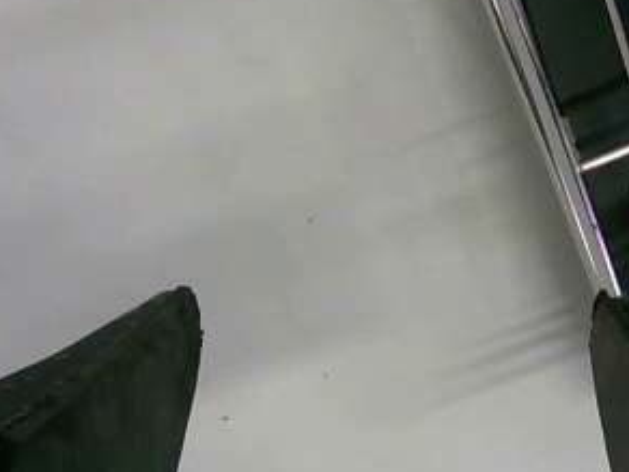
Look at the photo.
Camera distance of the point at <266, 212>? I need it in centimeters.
31.7 cm
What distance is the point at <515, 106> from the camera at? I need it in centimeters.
30.1 cm
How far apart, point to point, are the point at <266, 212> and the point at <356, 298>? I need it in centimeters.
4.8 cm
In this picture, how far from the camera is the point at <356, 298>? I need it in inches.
12.9 in
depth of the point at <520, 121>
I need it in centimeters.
30.2 cm
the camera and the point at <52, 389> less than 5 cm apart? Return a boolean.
false
